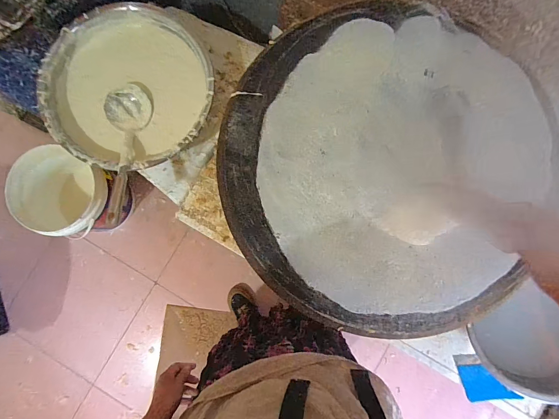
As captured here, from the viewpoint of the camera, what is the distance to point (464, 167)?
0.485 m

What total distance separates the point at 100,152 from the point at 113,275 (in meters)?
0.807

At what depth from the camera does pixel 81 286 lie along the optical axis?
1.270 m

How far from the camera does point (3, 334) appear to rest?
3.937ft

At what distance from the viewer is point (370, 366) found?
4.222 feet

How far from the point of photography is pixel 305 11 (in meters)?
0.807

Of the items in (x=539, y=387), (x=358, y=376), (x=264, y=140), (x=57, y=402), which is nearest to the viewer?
(x=264, y=140)

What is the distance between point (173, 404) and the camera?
1.783ft

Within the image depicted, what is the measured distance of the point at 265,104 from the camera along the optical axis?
19.37 inches

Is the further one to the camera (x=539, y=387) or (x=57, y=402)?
(x=57, y=402)

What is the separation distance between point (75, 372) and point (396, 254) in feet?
4.738

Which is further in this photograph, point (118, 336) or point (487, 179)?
point (118, 336)

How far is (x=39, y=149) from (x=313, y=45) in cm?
103.1

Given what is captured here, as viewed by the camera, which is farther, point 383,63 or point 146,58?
point 146,58

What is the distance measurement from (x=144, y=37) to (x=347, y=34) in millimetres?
520

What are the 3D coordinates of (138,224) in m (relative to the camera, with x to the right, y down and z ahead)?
(-0.649, 0.073, 1.336)

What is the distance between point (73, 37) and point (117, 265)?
953 millimetres

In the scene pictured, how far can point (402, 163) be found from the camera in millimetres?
479

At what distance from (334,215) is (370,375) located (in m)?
0.324

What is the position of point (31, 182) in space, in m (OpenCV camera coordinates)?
(-0.861, -0.093, 0.990)

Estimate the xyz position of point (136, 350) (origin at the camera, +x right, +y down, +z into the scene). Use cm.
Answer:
(-62.4, 61.4, 125.2)

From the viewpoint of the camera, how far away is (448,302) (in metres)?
0.475

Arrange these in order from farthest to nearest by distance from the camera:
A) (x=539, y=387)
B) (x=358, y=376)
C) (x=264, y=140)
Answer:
(x=539, y=387), (x=358, y=376), (x=264, y=140)
